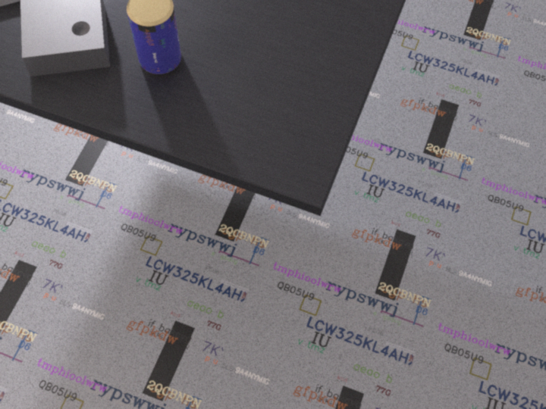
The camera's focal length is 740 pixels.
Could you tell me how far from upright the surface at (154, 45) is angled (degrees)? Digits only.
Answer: 0
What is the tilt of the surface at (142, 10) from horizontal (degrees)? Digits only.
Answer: 0
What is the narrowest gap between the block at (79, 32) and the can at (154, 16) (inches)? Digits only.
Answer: 1.8
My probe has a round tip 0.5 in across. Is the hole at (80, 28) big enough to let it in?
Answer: Yes.
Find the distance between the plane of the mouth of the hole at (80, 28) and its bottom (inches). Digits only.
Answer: 0.6
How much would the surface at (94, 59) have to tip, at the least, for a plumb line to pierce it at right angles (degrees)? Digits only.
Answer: 90
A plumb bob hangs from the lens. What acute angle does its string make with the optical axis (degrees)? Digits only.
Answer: 25
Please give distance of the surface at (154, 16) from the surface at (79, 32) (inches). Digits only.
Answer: 6.4
